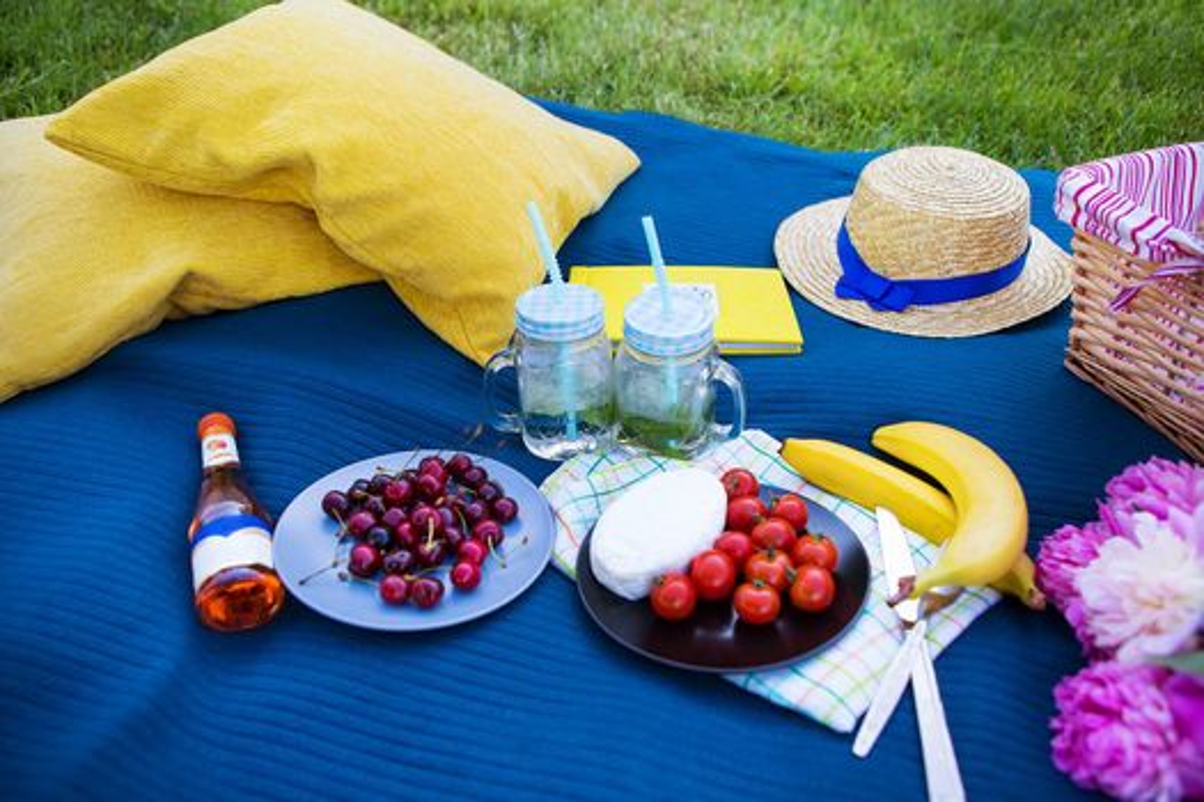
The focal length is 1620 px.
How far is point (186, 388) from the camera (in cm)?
144.2
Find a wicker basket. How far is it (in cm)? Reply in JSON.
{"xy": [1129, 257], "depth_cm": 132.8}
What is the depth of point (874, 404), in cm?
141.3
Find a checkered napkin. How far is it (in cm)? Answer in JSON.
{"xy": [831, 665], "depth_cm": 118.3}
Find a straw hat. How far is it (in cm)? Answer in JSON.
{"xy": [927, 248], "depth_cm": 152.9}
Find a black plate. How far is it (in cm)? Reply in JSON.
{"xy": [723, 624], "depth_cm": 120.2}
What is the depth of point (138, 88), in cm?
144.6
